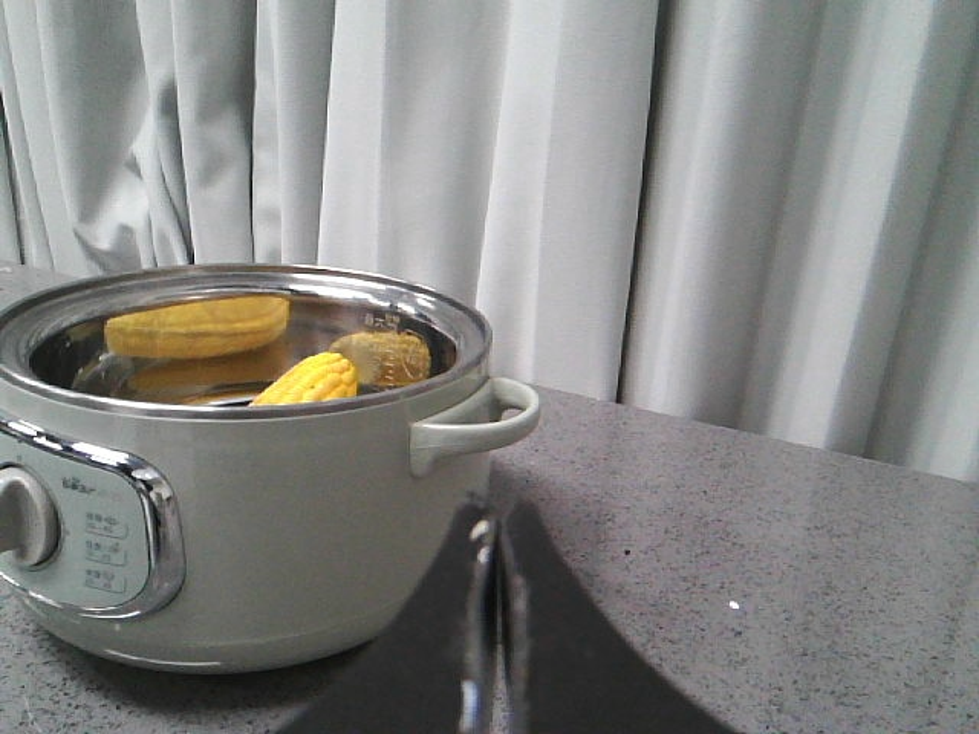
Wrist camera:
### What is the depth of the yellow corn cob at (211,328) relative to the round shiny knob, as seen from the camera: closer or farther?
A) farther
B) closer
A

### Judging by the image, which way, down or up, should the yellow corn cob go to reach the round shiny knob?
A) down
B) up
A

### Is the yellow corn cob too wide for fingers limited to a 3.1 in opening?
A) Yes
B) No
B

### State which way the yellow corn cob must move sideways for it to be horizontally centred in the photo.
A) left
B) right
B

